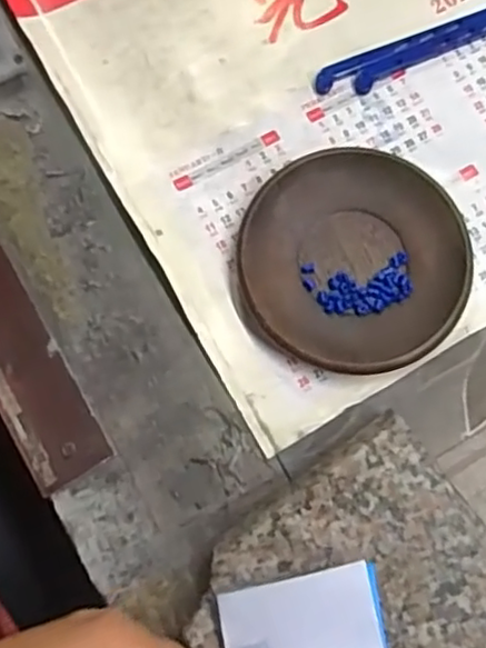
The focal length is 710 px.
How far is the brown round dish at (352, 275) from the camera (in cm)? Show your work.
Endpoints: (231, 260), (473, 260)
Physical size ≈ 12.2 cm
Size in pixels = 473 - 231 = 242 px
Depth = focal length × physical size / size in pixels = 710 × 12.2 / 242 = 35.8 cm
